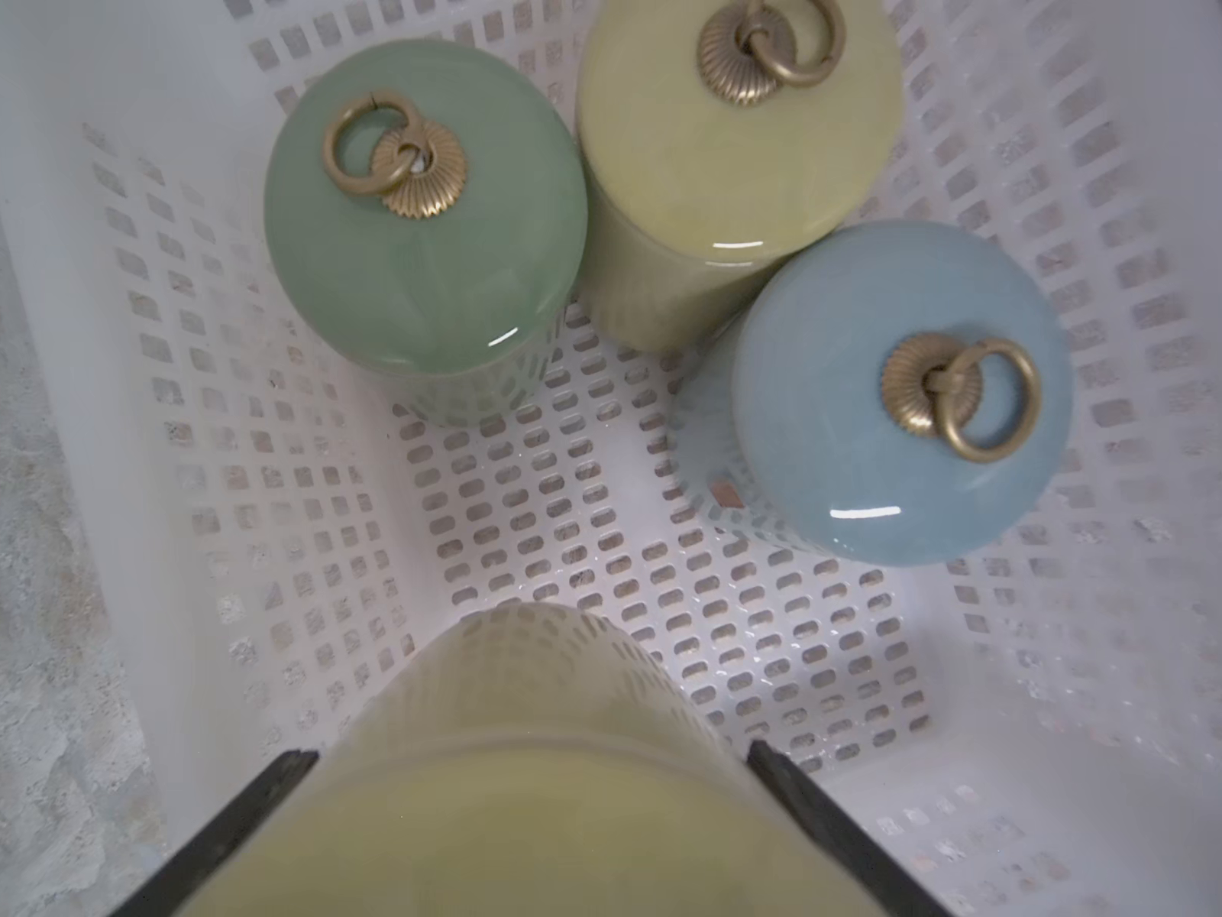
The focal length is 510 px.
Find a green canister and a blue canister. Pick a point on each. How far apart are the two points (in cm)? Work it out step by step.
Green canister: pixel (421, 238), depth ≈ 11.8 cm
Blue canister: pixel (897, 398), depth ≈ 11.7 cm
Offset across the image ≈ 11.4 cm
Depth offset = 11.8 − 11.7 = 0.1 cm
Total distance = √(offset across the image² + depth offset²) = √(11.4² + 0.1²) = 11.4 cm
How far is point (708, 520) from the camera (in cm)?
20.0
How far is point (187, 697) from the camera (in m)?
0.11
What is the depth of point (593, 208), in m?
0.14
